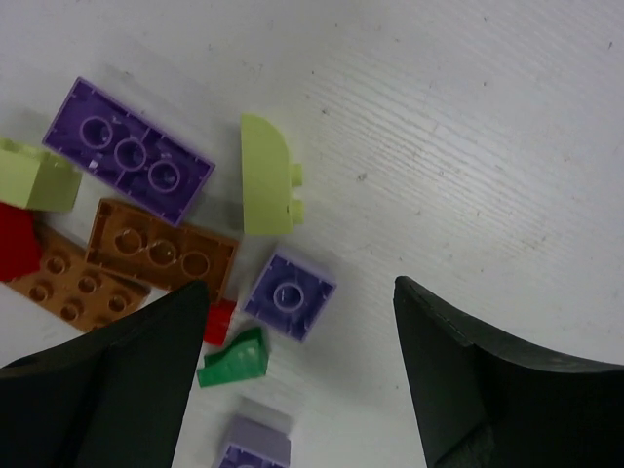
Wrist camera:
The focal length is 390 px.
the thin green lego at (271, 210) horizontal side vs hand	left
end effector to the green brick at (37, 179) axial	3cm
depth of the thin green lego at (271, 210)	15cm
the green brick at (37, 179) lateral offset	left 10cm
